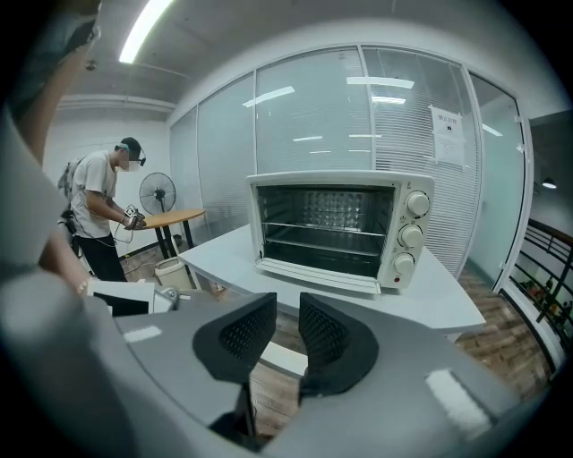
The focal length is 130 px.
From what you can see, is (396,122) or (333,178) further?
(396,122)

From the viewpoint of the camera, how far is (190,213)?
57.59 inches

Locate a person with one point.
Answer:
[104, 207]

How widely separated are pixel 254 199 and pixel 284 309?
0.907 feet

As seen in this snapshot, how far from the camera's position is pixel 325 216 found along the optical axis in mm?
515

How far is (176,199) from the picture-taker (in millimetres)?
2250

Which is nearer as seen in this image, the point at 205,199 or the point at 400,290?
the point at 400,290

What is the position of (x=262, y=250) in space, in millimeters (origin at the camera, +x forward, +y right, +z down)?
(392, -73, 66)

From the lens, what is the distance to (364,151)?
0.887m

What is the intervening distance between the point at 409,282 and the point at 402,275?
0.100ft

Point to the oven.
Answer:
[340,227]

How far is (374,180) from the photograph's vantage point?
0.723ft

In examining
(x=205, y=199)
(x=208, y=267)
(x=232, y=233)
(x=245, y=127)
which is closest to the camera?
(x=208, y=267)

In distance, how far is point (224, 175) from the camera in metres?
1.532

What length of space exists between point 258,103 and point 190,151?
1.396m

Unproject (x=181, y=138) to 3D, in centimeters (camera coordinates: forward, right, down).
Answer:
(174.7, -186.0, -157.0)

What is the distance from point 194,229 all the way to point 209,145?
146.6 cm

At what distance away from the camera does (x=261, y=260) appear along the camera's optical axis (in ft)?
1.263

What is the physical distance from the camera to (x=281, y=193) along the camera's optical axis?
1.488 feet
